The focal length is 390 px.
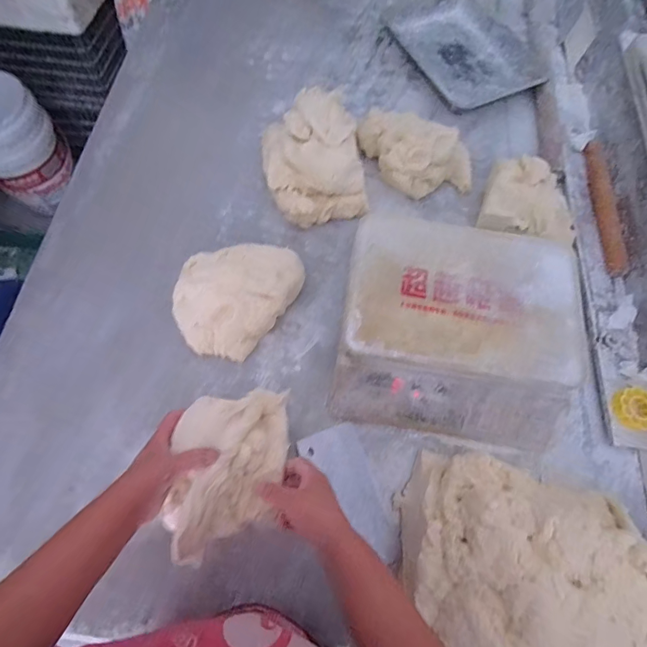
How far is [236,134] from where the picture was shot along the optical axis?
0.791m

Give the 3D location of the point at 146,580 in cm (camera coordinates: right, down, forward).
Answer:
(-23.1, 33.4, 50.5)

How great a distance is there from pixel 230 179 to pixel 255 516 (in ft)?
1.940

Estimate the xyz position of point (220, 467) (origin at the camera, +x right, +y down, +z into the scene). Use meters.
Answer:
(-0.117, 0.164, 0.442)

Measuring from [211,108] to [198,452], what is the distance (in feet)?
2.306

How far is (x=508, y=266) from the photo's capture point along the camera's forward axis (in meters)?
0.593

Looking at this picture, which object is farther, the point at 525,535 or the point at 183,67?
the point at 183,67

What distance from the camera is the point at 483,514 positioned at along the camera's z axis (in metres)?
0.433

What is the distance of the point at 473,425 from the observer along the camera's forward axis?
567mm

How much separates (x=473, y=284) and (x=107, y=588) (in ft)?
2.136

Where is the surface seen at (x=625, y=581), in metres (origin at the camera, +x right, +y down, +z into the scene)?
(0.347, 0.296, 0.445)

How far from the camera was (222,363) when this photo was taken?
612 mm

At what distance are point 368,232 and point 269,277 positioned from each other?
17.0cm

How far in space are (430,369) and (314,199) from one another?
36.5cm

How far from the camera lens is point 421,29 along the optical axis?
934 mm

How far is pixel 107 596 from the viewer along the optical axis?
504 millimetres

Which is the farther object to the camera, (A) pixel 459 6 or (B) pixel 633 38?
(A) pixel 459 6

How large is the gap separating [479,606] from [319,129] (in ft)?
2.268

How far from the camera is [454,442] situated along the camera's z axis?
580mm

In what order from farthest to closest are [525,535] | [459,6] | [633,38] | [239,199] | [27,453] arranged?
[459,6] > [633,38] > [239,199] > [27,453] > [525,535]

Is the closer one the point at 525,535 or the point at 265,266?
the point at 525,535

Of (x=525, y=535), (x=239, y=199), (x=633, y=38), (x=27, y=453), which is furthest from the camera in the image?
(x=633, y=38)

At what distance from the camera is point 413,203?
74.7cm
